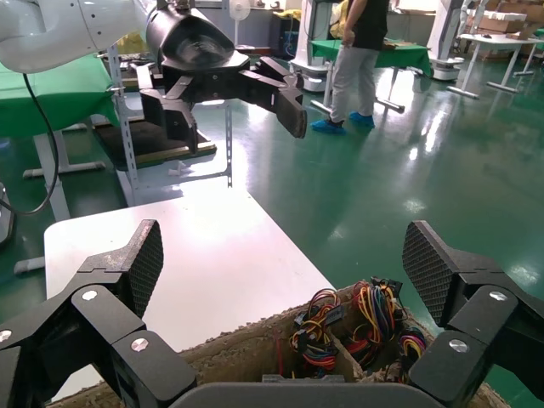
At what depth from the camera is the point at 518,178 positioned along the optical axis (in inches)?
114.03

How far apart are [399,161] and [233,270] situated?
2496mm

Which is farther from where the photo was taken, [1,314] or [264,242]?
[1,314]

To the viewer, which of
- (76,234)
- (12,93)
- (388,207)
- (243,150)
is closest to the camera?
(76,234)

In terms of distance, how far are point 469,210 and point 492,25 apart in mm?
4230

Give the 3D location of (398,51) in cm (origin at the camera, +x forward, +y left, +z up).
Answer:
(369.3, -123.9, 150.0)

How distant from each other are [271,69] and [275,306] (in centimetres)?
55.1

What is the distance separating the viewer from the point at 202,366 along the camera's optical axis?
378 millimetres

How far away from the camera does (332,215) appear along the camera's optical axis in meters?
2.341

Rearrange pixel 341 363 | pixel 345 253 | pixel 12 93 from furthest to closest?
1. pixel 345 253
2. pixel 12 93
3. pixel 341 363

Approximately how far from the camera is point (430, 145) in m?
3.314

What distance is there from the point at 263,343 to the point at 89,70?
1500mm

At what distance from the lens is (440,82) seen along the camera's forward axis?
5125 mm

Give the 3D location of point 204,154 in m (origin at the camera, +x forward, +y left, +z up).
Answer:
(1.945, 0.357, 0.261)

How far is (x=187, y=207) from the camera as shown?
107.6cm

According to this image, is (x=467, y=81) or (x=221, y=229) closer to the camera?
(x=221, y=229)

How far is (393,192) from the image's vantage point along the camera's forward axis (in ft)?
8.535

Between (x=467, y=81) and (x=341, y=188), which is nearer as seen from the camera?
(x=341, y=188)

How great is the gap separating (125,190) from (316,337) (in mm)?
2021

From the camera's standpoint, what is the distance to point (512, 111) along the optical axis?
4208 millimetres

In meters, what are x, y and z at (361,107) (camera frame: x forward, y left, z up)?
(3.588, -0.855, 0.922)

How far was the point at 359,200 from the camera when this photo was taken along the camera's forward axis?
2.509 meters

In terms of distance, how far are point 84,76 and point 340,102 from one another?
2.436 metres
